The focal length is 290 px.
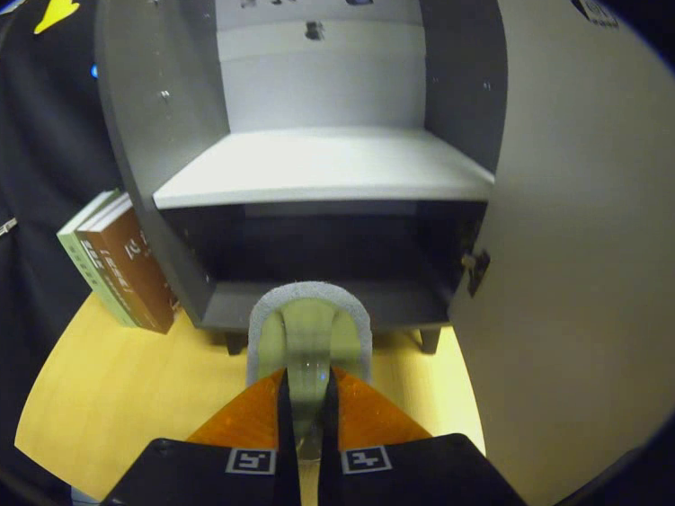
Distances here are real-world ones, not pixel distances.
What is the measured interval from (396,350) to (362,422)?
1.142ft

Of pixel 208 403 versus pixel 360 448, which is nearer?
pixel 360 448

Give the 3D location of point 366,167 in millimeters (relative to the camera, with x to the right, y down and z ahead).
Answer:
(30, -99, 286)

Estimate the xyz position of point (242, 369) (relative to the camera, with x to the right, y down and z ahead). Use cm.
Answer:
(-13.8, 20.0, 39.1)

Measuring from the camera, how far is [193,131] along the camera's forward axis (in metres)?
0.320

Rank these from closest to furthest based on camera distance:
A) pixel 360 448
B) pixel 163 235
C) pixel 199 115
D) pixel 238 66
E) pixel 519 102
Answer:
pixel 360 448, pixel 519 102, pixel 163 235, pixel 199 115, pixel 238 66

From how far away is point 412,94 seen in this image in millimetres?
436

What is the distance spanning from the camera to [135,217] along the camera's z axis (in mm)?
355

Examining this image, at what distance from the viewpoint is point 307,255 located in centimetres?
45.0

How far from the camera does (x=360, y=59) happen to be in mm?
392

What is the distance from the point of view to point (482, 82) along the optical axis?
9.76 inches

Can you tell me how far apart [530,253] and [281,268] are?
0.326 metres

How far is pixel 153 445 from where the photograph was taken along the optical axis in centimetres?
5.9

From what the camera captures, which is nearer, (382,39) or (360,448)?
(360,448)

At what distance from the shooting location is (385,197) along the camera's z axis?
10.02 inches

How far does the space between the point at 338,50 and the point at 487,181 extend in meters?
0.353

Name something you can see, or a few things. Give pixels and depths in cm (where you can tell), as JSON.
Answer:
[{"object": "pale grey shelf", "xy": [325, 170], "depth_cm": 27.8}, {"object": "dark grey cabinet", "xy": [150, 125], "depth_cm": 22.0}, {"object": "yellow wooden tabletop", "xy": [123, 395], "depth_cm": 32.5}, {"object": "big pale grey cabinet door", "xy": [590, 278]}]

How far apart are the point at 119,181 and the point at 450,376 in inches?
31.81
